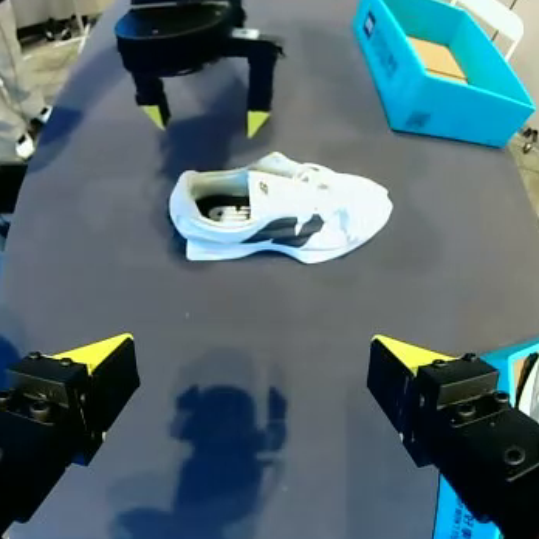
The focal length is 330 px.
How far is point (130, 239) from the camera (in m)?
0.425
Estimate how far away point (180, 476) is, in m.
0.301
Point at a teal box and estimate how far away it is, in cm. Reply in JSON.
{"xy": [485, 109], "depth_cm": 46.0}
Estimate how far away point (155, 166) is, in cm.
47.7
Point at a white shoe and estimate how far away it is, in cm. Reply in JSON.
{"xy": [305, 212], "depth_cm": 36.2}
